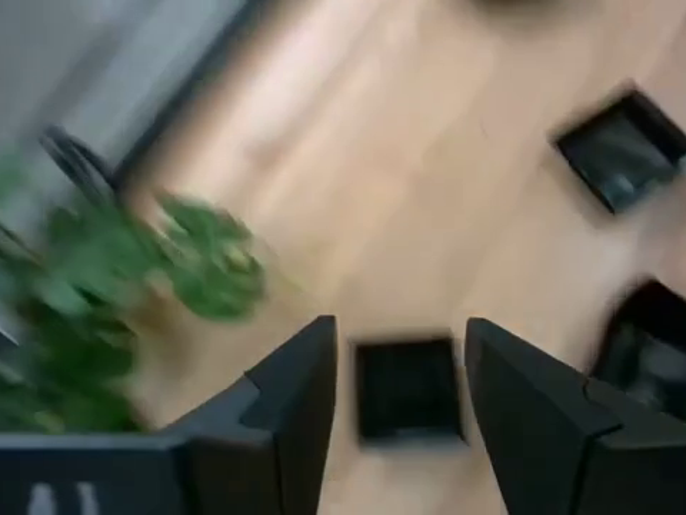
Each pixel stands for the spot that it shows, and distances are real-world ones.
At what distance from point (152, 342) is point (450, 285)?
20.8cm

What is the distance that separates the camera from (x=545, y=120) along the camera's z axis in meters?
0.30

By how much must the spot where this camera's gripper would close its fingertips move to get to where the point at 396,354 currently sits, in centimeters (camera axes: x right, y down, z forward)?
(1.6, 3.7, 16.6)

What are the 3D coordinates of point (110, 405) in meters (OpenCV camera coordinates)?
(-0.122, 0.078, 0.248)

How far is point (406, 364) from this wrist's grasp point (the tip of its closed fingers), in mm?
169

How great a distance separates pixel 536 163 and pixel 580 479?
10.63 inches

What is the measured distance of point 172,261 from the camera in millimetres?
253

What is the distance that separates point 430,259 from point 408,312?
0.04 m

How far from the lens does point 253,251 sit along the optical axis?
0.33m

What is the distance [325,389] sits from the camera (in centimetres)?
8.7

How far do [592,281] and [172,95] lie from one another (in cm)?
33.2

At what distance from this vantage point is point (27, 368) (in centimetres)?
23.0

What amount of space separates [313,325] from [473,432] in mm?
200

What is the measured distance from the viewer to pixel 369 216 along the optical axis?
12.37 inches

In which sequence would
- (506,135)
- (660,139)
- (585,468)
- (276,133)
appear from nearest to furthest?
1. (585,468)
2. (660,139)
3. (506,135)
4. (276,133)

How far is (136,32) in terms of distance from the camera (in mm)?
432

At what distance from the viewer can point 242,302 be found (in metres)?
0.25

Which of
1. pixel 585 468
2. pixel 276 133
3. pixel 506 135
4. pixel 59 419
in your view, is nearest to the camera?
pixel 585 468

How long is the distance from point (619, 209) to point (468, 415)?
0.485 ft

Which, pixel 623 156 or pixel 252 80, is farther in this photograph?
pixel 252 80

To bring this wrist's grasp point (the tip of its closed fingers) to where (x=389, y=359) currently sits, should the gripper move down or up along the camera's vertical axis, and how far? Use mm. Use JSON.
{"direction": "down", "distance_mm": 41}

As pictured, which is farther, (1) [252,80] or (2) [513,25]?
(1) [252,80]

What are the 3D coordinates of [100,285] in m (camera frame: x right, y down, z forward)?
(-0.119, 0.014, 0.232)

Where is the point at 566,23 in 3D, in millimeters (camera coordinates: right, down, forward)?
(158, -165, 318)

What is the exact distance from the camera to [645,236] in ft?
0.88

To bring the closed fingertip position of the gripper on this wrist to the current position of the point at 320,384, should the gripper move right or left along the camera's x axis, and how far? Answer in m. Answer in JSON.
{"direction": "left", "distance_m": 0.019}

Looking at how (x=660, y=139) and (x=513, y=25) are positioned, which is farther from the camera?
(x=513, y=25)
